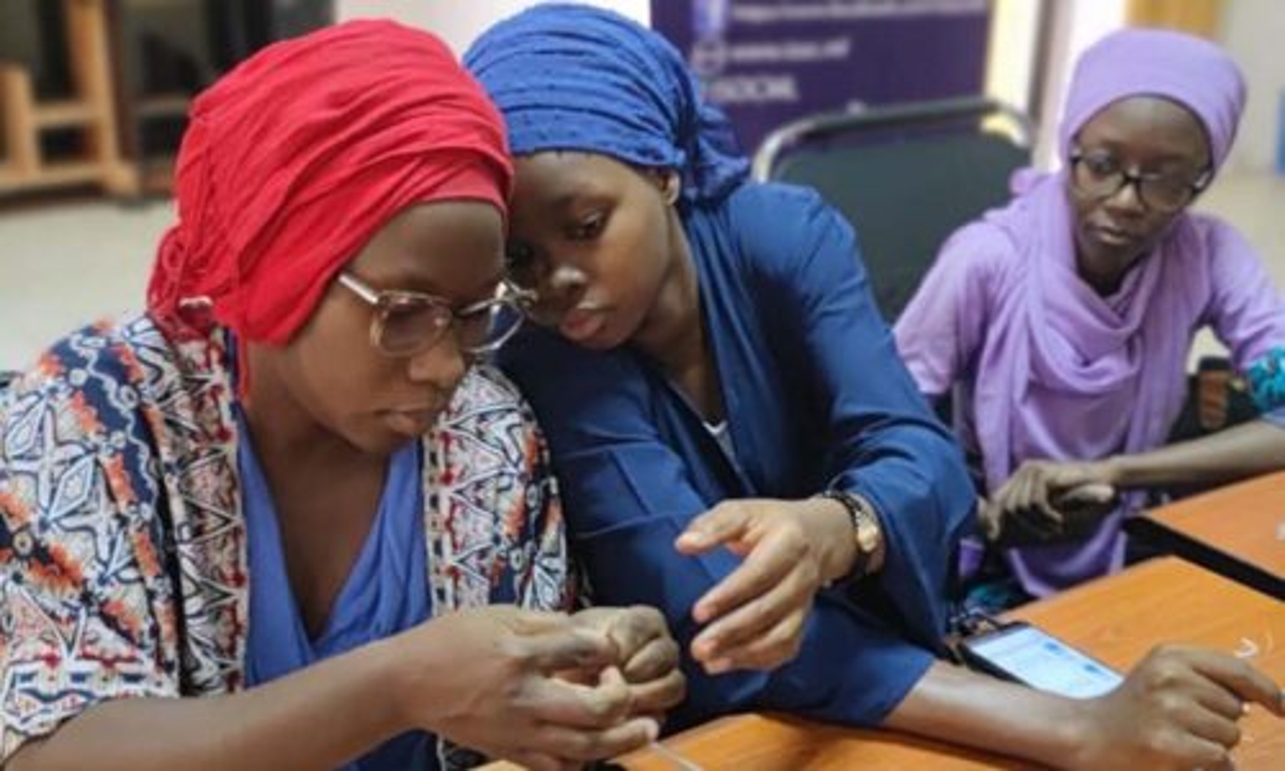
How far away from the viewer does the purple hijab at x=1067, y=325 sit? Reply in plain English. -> The purple hijab at x=1067, y=325 sits about 244 cm away.
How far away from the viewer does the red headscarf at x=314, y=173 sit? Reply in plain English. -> The red headscarf at x=314, y=173 sits about 161 cm away.
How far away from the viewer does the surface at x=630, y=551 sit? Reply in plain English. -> The surface at x=630, y=551 sits about 183 cm away.
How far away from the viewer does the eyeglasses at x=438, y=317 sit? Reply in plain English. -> The eyeglasses at x=438, y=317 sits about 162 cm away.
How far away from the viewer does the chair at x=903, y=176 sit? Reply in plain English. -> The chair at x=903, y=176 sits about 285 cm away.
